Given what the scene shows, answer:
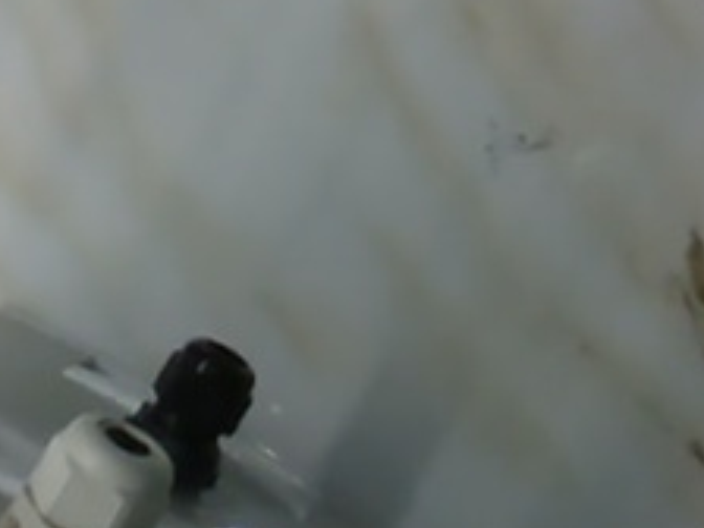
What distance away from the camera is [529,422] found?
1.430 feet

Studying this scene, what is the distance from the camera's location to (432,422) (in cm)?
44.0

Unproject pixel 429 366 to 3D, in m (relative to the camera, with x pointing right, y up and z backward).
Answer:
(0.024, -0.031, -0.439)

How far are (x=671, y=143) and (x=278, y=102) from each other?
0.387 feet

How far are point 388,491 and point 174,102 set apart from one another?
139 mm

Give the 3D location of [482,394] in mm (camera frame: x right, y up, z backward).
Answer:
(40, -40, -437)

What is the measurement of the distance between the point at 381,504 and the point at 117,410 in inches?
3.61

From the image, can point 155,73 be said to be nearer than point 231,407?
No

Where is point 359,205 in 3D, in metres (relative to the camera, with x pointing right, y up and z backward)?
(0.002, 0.018, -0.437)

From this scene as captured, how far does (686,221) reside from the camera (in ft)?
1.39

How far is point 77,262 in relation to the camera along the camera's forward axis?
0.45 m

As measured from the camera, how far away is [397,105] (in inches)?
17.04

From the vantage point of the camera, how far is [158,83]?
44.2 centimetres

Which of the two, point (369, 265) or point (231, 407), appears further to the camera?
point (369, 265)

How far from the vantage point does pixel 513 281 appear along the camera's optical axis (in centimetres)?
43.3

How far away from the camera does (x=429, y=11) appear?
42.9 centimetres

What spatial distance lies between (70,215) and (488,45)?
0.465ft

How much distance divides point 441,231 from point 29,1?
0.15m

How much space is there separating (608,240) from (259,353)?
112 millimetres

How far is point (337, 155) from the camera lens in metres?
0.44
